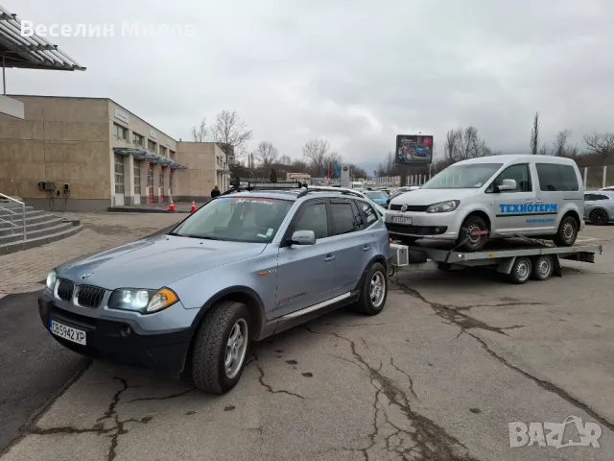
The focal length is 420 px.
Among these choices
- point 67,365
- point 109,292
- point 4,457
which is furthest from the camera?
point 67,365

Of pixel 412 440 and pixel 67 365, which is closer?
pixel 412 440

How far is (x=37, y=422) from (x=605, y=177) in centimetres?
3991

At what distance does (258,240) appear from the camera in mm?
4227

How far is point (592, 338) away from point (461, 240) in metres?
2.52

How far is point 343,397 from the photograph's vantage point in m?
3.54

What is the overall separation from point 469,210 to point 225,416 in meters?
5.50

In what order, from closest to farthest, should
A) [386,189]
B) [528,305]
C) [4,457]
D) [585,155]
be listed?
[4,457] → [528,305] → [386,189] → [585,155]

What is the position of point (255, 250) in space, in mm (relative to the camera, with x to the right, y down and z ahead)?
(-487, 187, 3973)

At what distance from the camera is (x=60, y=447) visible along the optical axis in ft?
9.09

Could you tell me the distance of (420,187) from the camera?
8.55 metres

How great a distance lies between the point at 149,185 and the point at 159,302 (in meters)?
35.5

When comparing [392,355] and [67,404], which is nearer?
[67,404]

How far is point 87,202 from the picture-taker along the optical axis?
2453cm

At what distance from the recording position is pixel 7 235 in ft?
34.8

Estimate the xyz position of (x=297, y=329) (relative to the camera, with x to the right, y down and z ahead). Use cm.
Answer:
(-11, 124, 523)

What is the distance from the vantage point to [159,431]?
9.77 ft

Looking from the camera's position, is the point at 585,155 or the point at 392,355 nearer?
the point at 392,355

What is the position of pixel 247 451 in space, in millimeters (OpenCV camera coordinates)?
(-391, 1464, 2770)

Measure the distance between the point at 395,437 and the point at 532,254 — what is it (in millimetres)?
6200

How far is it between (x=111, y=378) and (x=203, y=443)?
140 centimetres

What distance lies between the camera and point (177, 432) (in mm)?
2971

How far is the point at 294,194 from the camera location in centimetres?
493
